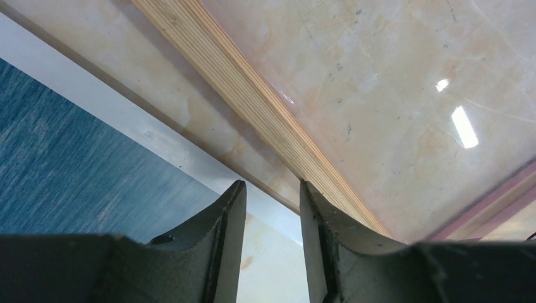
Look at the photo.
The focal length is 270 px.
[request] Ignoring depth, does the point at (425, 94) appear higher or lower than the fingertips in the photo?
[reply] Higher.
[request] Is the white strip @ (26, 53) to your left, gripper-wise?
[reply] Yes.
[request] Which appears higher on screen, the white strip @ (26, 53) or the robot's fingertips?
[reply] The white strip @ (26, 53).
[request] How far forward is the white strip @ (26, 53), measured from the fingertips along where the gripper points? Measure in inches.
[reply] About 1.0 in.
